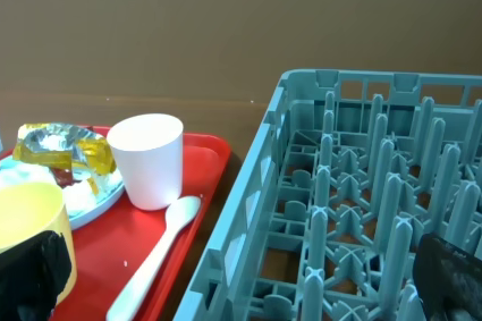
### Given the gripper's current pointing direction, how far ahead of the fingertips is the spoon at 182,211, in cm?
Something like 22.5 cm.

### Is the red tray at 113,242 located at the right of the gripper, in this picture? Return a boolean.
false

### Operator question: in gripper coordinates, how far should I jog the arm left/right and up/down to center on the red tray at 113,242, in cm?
You'd move 11.9 cm left and 18.3 cm down.

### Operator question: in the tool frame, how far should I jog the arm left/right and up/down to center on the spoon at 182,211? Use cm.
Move the gripper 5.8 cm left and 17.1 cm down.

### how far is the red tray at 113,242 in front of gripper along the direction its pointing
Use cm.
About 19.4 cm along the axis.

